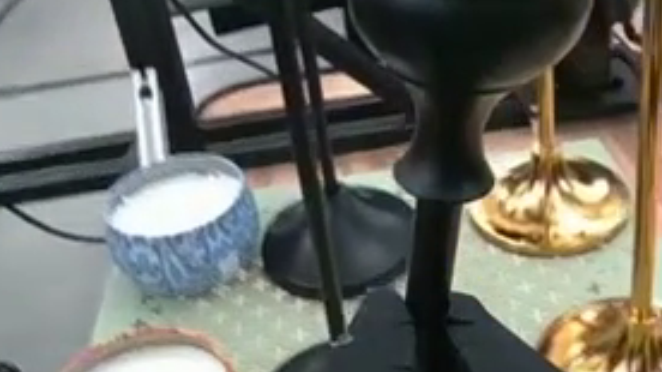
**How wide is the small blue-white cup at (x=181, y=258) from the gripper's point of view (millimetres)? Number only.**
59

